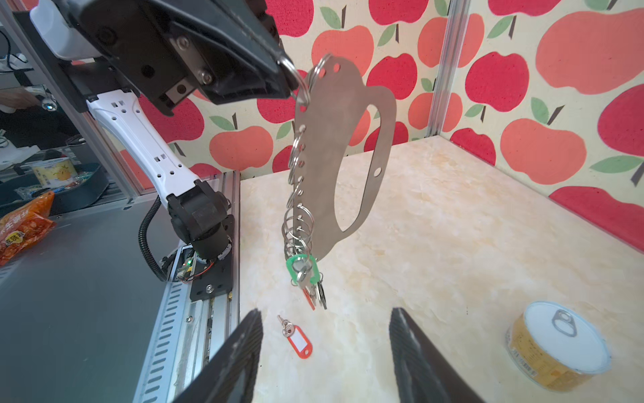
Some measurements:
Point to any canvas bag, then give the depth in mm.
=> I'd need a view that shows the canvas bag, and this one doesn't.
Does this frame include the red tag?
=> yes
